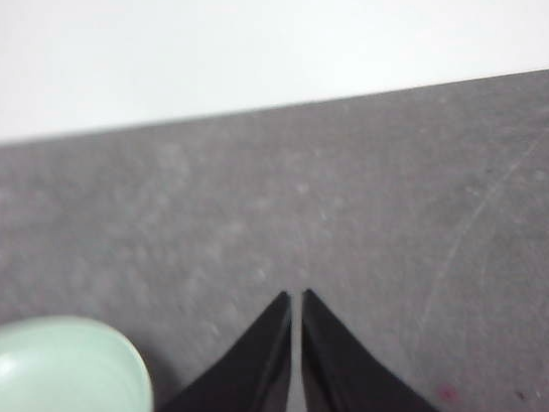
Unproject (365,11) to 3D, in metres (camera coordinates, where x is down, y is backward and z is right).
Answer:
(-0.276, -0.637, 0.129)

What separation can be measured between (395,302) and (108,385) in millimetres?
195

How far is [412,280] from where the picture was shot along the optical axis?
33.3 centimetres

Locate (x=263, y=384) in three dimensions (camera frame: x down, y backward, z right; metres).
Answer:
(0.031, -0.079, -0.002)

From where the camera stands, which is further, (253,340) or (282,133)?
(282,133)

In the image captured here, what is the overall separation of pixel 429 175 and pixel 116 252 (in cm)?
31.8

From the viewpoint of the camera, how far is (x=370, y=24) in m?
0.65

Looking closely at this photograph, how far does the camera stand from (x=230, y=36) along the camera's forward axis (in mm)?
670

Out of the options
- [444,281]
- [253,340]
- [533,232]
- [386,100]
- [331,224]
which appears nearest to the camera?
[253,340]

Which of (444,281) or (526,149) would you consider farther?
(526,149)

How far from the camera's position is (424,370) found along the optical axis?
26.8cm

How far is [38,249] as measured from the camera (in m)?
0.47

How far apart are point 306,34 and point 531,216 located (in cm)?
42.2

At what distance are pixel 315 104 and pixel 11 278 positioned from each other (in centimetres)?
47.0

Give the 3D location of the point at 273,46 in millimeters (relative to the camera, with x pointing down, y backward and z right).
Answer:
(-237, -673, -1)

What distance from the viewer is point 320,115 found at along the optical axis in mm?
661

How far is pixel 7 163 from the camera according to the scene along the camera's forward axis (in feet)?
2.32

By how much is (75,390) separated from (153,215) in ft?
0.72

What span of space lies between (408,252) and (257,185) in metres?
0.20

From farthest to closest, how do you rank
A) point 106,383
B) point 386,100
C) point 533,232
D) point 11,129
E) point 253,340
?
point 11,129, point 386,100, point 533,232, point 106,383, point 253,340

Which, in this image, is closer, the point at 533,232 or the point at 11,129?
the point at 533,232

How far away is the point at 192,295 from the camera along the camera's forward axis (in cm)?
36.5

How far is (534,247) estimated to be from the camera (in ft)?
1.12
